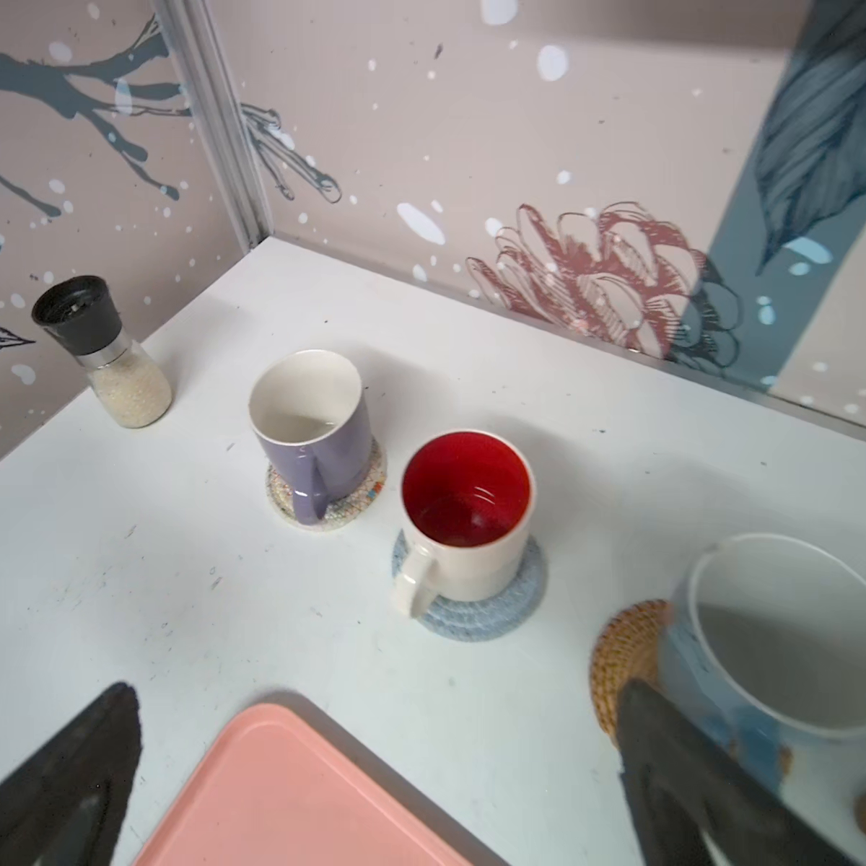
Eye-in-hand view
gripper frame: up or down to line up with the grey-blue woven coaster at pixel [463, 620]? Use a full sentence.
For pointing at the grey-blue woven coaster at pixel [463, 620], the required vertical shift in the gripper's frame is down.

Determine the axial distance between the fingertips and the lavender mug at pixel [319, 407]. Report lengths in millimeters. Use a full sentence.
The remaining forward travel before the fingers are even with the lavender mug at pixel [319, 407] is 313 mm.

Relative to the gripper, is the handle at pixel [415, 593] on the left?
nope

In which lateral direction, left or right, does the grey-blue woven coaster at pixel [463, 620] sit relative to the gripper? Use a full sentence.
The lateral correction needed for the grey-blue woven coaster at pixel [463, 620] is to the right.

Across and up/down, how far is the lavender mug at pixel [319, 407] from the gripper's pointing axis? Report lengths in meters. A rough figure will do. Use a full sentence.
The in-plane displacement from the gripper axis to the lavender mug at pixel [319, 407] amounts to 0.05 m left and 0.08 m down.

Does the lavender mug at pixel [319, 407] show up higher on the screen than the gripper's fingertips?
Yep.

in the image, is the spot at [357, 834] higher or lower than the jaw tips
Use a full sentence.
In the image, the spot at [357, 834] appears lower than the jaw tips.

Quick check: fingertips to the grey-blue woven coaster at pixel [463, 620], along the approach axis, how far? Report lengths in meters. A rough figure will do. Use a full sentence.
In the gripper's forward direction, the gap from the tips to the grey-blue woven coaster at pixel [463, 620] measures 0.18 m.

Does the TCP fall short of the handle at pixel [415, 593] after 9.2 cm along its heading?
yep

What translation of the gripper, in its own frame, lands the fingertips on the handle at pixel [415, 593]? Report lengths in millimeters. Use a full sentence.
Measured from the fingertips in the gripper's own frame, the handle at pixel [415, 593] lies 22 mm right, 124 mm down and 157 mm forward.

